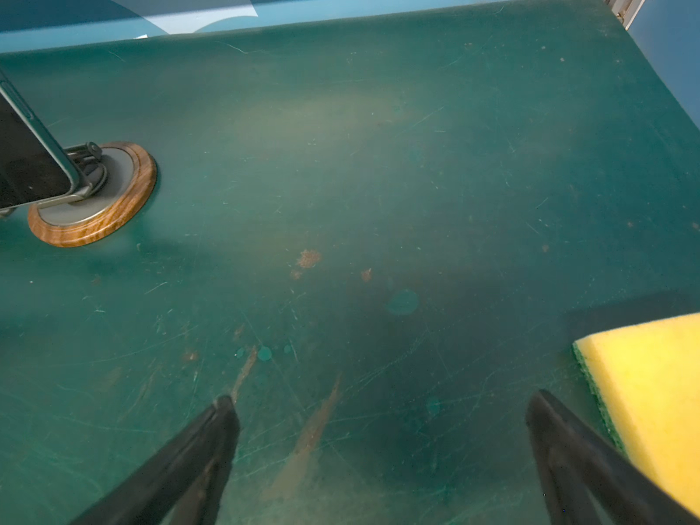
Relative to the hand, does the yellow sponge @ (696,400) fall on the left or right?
Right, judging by the image.
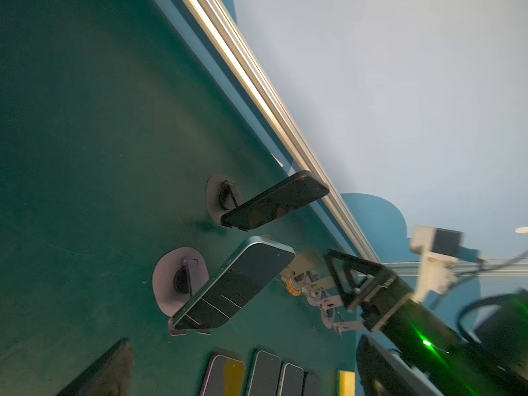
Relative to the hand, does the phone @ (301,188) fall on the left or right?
Right, judging by the image.
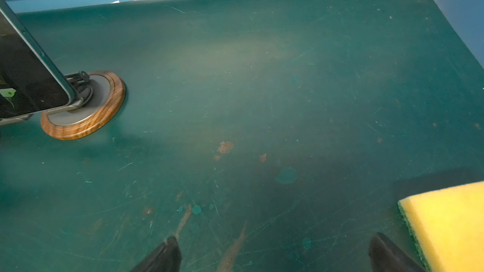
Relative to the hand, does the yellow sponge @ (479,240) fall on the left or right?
Right, judging by the image.
